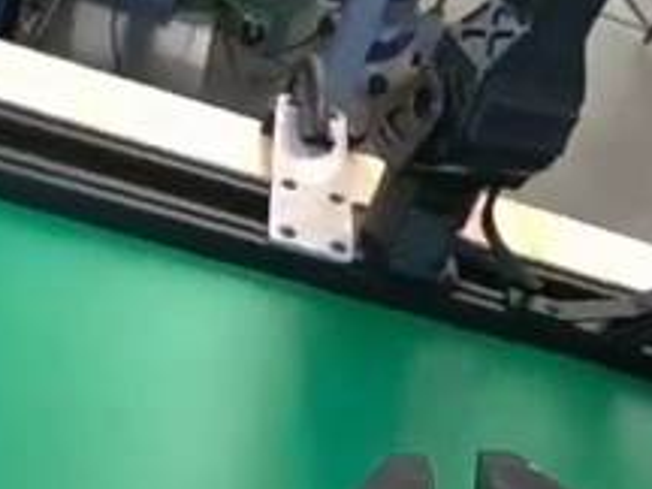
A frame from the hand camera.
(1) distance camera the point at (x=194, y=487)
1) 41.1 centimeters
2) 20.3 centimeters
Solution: 1
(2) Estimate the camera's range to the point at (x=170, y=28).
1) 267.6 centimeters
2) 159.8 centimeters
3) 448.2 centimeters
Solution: 1
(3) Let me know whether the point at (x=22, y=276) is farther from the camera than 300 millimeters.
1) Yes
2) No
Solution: 1
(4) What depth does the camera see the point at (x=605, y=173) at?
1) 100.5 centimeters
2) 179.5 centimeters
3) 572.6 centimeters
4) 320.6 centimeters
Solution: 4
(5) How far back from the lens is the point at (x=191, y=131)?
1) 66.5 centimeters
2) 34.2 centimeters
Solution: 1
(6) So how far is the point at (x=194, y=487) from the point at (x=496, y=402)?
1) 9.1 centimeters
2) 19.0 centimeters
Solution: 2
